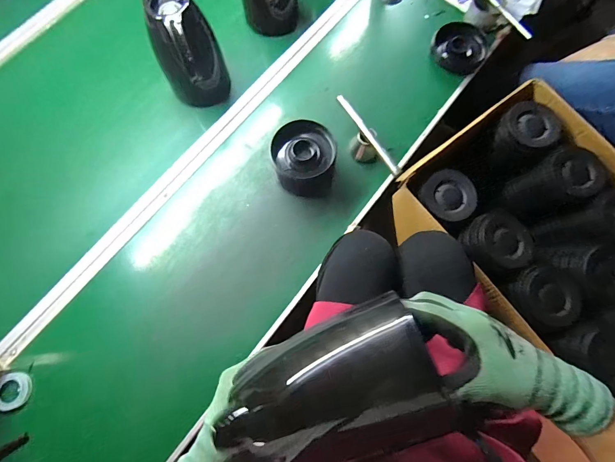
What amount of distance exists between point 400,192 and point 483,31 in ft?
1.476

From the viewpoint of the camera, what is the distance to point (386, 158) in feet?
2.034

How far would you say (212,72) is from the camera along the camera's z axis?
2.173ft

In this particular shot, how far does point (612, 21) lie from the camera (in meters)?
1.410

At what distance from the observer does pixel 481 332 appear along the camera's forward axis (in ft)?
0.926

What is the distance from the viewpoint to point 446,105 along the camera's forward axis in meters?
0.709

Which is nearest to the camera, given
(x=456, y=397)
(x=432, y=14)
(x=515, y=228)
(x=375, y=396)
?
(x=456, y=397)

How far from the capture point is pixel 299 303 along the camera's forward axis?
23.72 inches

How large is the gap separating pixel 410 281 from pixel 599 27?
179.9cm

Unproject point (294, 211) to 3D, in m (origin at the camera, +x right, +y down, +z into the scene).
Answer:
(-0.026, -0.039, 0.667)

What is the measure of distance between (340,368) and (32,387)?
59.8 centimetres

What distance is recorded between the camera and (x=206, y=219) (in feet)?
2.138

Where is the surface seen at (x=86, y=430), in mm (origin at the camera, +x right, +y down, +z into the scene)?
(-433, 391, 633)

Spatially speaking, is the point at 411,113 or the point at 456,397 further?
the point at 411,113

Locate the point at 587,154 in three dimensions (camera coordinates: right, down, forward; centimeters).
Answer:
(58.8, -16.1, 67.8)

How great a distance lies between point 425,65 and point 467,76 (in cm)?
9.7

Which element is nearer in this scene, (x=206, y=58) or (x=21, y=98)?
(x=206, y=58)

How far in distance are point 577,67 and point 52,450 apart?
1.429 m

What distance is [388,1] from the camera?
2.642 feet

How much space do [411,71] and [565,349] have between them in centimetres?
64.3

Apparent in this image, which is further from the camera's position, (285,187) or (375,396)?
(285,187)

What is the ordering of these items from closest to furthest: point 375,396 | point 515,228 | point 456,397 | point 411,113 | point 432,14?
point 456,397 → point 375,396 → point 515,228 → point 411,113 → point 432,14

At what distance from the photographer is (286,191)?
0.668 metres
